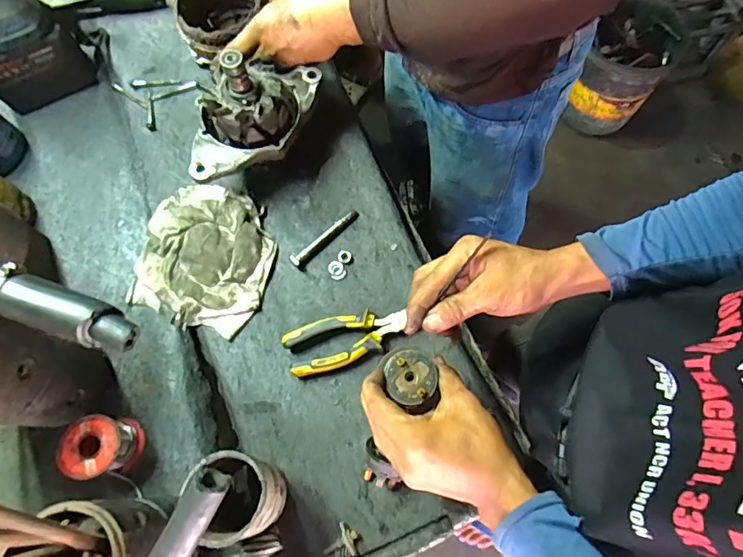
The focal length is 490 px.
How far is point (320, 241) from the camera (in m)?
0.59
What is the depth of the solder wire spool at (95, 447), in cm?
47.2
